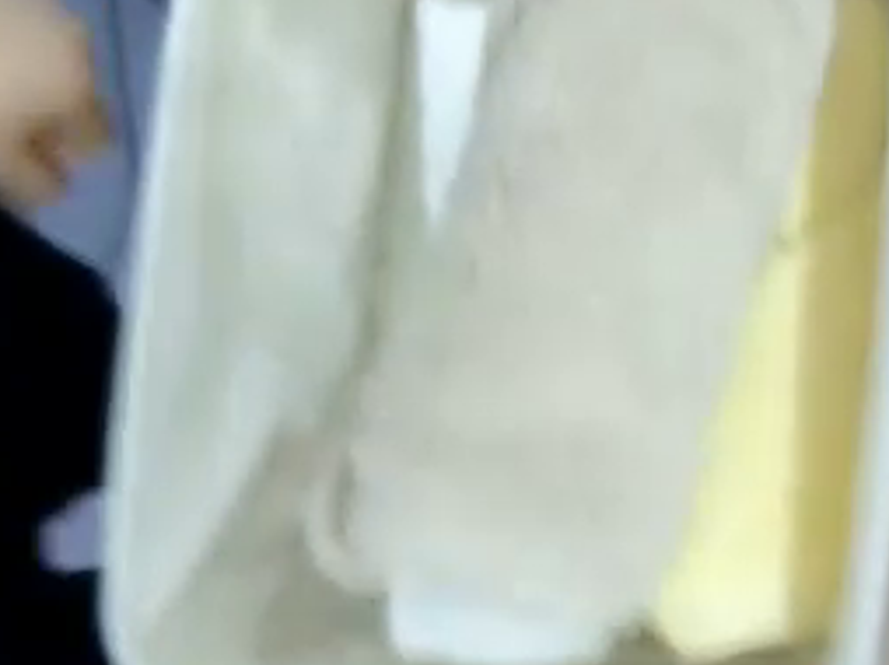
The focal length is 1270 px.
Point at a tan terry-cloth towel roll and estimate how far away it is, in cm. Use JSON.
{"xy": [551, 351], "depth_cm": 29.9}
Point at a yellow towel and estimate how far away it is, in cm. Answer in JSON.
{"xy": [754, 579], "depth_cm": 36.4}
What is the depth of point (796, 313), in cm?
37.5
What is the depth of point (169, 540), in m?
0.375
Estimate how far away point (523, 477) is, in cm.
30.2
